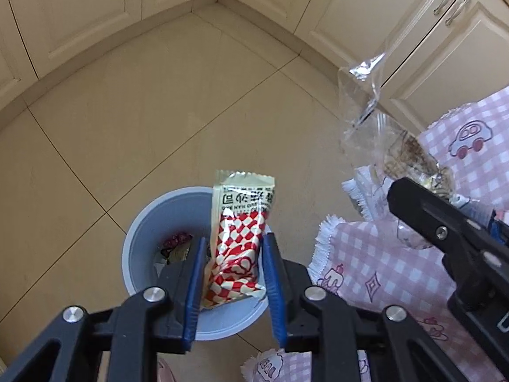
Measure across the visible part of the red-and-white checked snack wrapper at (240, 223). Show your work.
True size ≈ 6.6 cm
Edges: (233, 300), (245, 172)
Size in pixels = √((245 − 233)² + (300 − 172)²) = 129 px
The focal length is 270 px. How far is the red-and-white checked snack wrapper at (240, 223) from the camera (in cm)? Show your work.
Depth = focal length × true size ÷ size in pixels = 270 × 6.6 ÷ 129 = 13.8 cm
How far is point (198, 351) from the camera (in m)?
0.545
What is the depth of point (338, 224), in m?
0.333
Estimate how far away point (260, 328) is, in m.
0.598
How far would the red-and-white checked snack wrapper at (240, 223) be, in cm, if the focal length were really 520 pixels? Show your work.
Depth = focal length × true size ÷ size in pixels = 520 × 6.6 ÷ 129 = 26.6 cm
